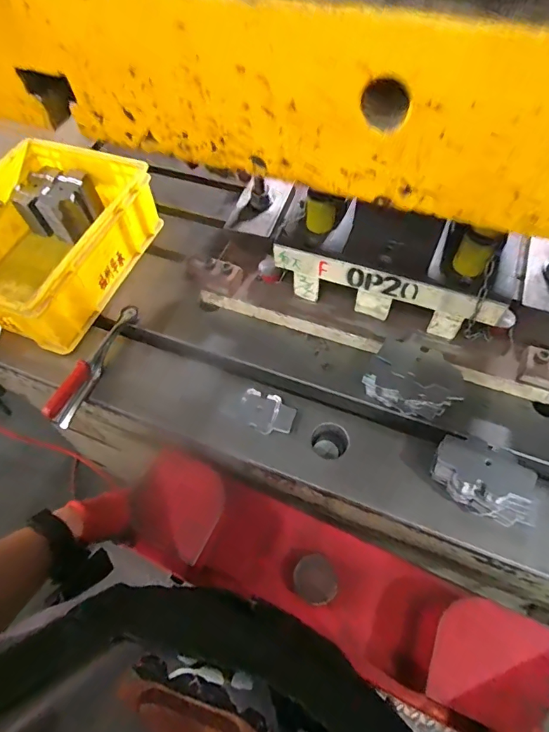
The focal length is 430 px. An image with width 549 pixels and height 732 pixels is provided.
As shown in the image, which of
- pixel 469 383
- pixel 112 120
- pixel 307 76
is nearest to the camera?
pixel 307 76

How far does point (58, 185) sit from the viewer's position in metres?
0.794

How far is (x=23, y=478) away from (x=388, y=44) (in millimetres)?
2617

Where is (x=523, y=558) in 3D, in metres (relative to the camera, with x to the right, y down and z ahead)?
(0.300, 0.231, 0.521)

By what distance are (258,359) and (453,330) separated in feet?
0.940

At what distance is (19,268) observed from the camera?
2.754ft

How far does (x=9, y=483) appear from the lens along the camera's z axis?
2279 mm

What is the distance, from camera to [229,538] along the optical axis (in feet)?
2.084

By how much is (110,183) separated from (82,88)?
595mm

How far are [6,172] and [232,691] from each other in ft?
2.893

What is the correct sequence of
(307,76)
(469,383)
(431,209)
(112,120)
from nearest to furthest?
(307,76)
(431,209)
(112,120)
(469,383)

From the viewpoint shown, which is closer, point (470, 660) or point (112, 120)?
point (112, 120)

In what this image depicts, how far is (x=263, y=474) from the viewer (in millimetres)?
618

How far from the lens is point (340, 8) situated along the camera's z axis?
18.3cm

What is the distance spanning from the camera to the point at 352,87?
204 millimetres

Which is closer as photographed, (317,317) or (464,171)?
(464,171)

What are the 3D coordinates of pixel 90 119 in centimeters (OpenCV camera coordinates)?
(-11.9, -16.0, 28.1)

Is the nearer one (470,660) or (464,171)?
(464,171)

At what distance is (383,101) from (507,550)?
53.9 cm

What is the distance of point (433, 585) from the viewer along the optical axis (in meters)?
0.585

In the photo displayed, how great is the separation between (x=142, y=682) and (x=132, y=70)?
335 millimetres

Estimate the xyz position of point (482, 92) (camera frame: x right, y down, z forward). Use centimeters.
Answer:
(8.9, -11.7, 18.5)

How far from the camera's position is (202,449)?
2.054ft
